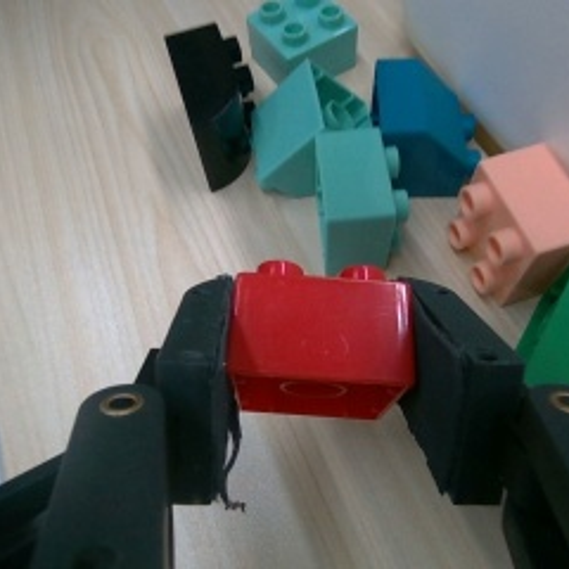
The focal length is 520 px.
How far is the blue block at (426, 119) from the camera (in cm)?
16.2
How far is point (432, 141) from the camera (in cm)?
15.1
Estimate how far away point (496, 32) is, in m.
0.146
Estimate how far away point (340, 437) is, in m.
0.141
